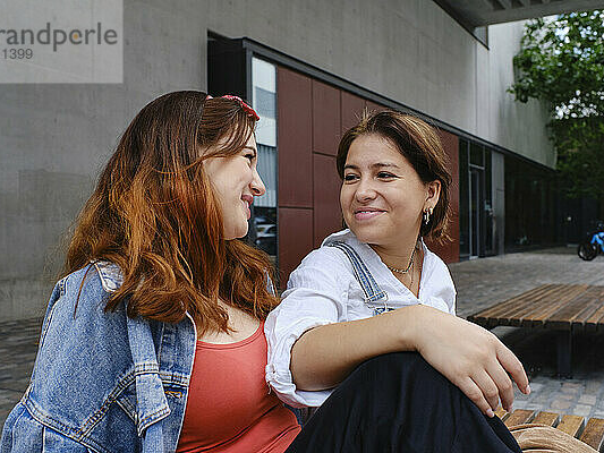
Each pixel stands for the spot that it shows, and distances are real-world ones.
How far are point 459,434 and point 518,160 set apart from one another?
2516 centimetres

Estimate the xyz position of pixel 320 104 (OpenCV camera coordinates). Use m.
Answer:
(0.29, -1.97, 10.76)

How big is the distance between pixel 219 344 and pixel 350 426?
36cm

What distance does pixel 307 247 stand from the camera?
10.3 m

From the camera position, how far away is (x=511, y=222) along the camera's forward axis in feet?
77.5

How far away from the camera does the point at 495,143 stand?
21.7m

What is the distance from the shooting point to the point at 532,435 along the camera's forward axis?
1.77 meters

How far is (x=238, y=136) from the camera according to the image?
145 cm

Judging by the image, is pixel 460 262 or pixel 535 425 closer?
pixel 535 425

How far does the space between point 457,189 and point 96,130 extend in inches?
459

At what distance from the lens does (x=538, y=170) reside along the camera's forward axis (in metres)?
28.1

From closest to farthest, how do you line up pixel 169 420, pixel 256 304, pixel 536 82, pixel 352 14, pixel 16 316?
pixel 169 420, pixel 256 304, pixel 16 316, pixel 352 14, pixel 536 82

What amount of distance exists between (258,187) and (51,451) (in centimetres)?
69

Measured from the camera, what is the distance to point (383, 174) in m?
1.78

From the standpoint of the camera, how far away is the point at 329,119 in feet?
36.3

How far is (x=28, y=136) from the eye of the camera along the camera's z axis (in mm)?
6947

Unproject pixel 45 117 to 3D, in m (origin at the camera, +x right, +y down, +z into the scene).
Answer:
(-2.75, -1.18, 7.10)

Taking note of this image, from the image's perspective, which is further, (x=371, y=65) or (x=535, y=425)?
(x=371, y=65)

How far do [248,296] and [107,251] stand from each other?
1.35 ft

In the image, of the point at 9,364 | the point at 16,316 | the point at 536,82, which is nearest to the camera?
the point at 9,364

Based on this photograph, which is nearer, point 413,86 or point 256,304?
point 256,304

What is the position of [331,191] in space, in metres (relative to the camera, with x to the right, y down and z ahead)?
(0.49, -0.58, 11.07)

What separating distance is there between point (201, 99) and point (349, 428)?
30.0 inches
